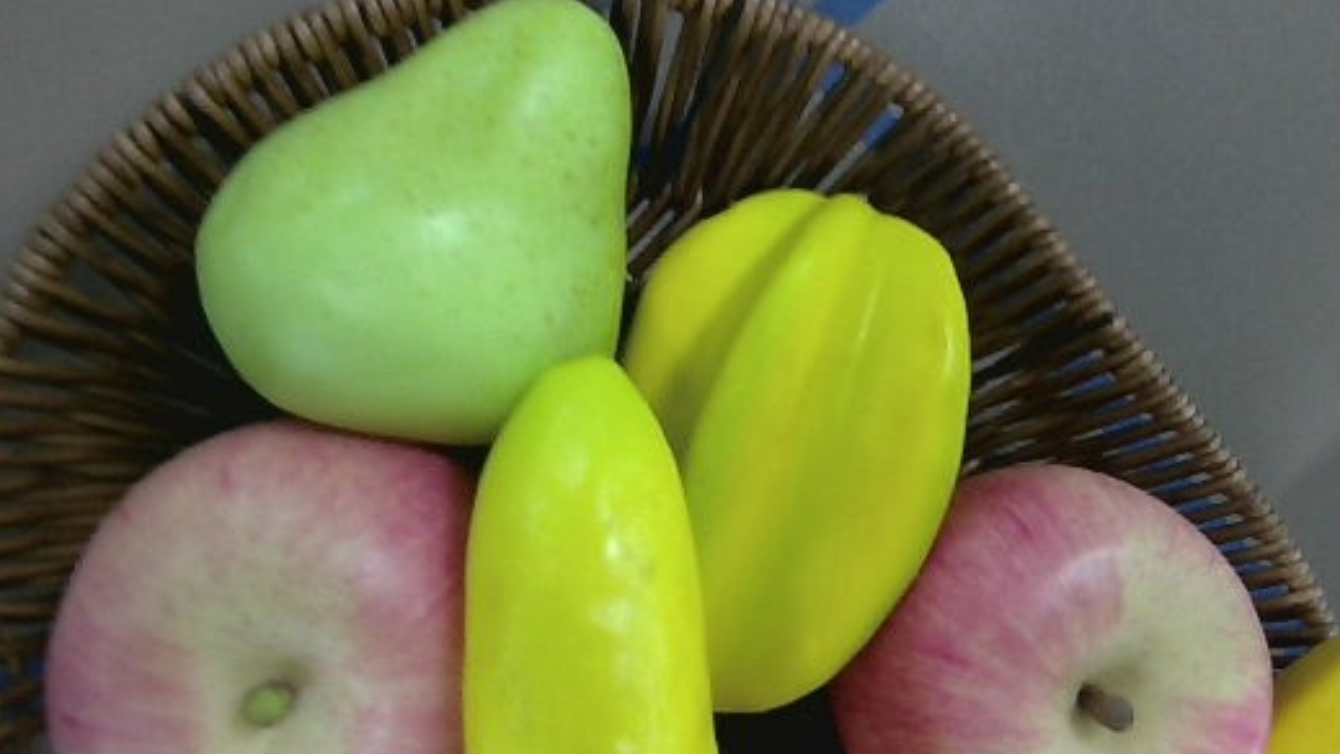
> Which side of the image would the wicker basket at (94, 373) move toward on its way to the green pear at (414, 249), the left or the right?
right
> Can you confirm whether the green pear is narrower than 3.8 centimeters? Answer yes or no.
no
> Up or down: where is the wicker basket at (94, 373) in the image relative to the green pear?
down
